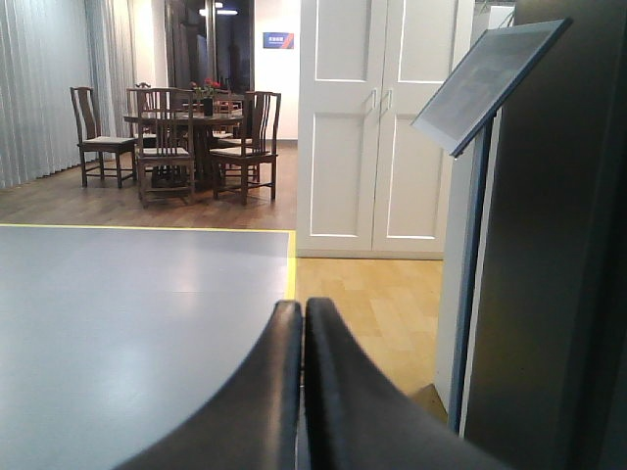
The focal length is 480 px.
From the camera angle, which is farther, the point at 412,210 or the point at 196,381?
the point at 412,210

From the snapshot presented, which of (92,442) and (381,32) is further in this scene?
(381,32)

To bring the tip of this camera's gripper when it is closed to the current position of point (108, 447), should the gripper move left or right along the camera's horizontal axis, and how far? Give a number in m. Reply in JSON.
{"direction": "left", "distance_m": 0.553}

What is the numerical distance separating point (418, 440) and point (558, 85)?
88.6 centimetres

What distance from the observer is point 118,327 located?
2.078 meters

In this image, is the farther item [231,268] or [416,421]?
[231,268]

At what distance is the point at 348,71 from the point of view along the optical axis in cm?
256.9

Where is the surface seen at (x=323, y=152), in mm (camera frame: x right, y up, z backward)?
(135, 355, -2686)

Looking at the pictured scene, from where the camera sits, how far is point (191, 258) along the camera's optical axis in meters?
2.824

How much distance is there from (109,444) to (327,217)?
1667mm

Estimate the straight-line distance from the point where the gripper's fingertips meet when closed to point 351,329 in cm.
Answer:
198.7

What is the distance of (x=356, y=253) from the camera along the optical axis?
9.159 ft

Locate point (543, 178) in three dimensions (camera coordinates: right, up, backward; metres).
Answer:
(0.429, 0.065, -0.850)

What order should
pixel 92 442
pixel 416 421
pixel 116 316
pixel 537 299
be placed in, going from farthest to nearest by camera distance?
pixel 116 316 > pixel 92 442 > pixel 537 299 > pixel 416 421

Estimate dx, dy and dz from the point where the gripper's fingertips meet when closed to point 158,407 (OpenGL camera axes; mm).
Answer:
(-455, -591, -1442)

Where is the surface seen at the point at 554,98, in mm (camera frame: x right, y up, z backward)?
(433, 199, -818)

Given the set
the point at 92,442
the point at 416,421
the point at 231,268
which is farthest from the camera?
the point at 231,268

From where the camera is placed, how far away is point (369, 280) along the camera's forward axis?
2.497 m

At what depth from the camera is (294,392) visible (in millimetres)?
79

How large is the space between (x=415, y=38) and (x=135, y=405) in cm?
214.2

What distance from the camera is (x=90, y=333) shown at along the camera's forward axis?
2.041 metres

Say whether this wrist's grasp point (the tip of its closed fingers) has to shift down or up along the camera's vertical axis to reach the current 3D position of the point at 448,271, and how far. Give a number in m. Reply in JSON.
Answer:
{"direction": "down", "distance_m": 0.163}

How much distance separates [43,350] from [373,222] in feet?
5.677

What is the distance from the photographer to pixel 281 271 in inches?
101.99

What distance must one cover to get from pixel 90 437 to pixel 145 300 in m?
0.922

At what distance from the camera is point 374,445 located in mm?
61

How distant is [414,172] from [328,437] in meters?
2.715
